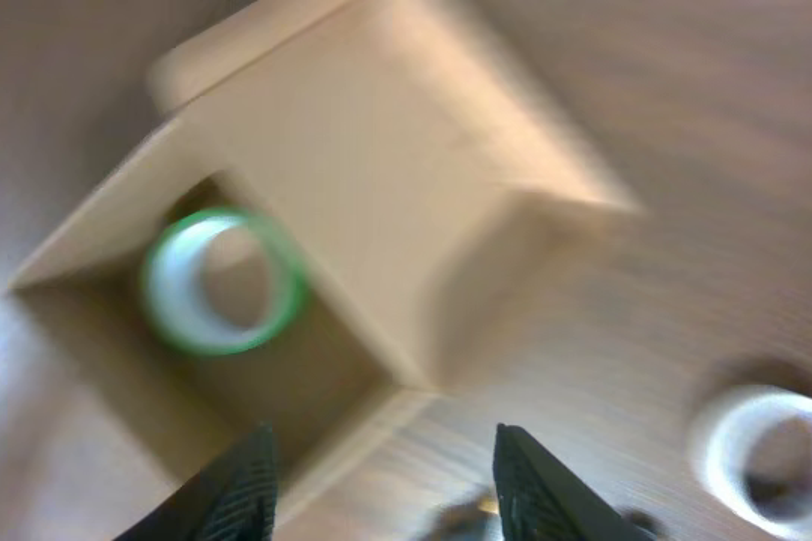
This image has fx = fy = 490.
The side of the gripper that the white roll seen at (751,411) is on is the right.
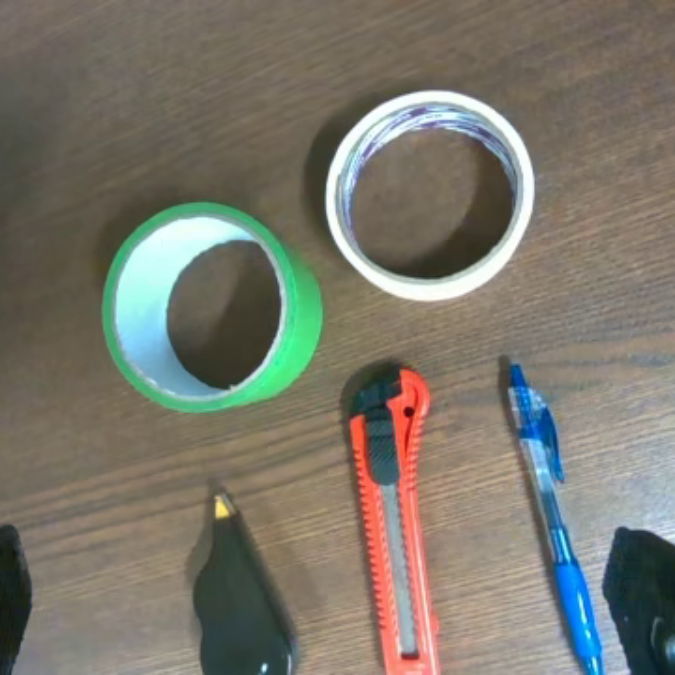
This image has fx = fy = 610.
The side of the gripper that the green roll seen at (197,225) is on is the left.
